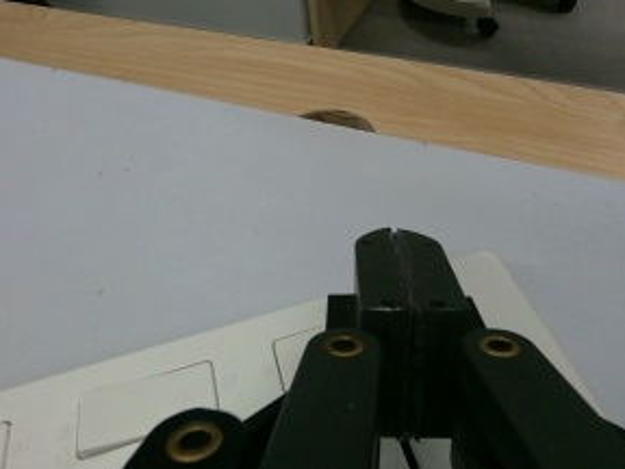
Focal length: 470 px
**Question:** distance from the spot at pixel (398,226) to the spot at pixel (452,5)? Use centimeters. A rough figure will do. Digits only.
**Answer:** 154

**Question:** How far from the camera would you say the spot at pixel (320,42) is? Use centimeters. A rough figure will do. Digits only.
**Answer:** 139

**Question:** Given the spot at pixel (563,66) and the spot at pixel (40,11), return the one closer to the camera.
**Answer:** spot at pixel (40,11)

